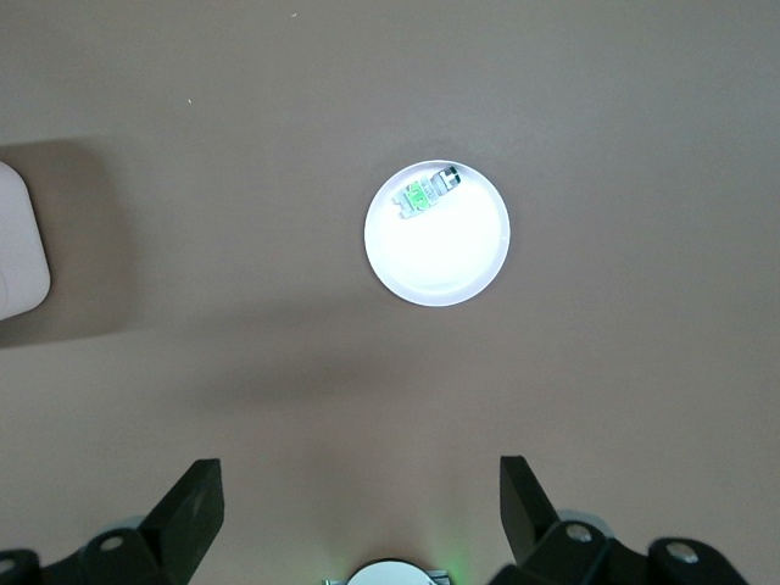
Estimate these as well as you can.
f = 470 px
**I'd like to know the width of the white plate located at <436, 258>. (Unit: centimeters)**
Best guess: 18.5 centimeters.

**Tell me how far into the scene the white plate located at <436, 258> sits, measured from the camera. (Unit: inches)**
I'd estimate 24.4 inches.

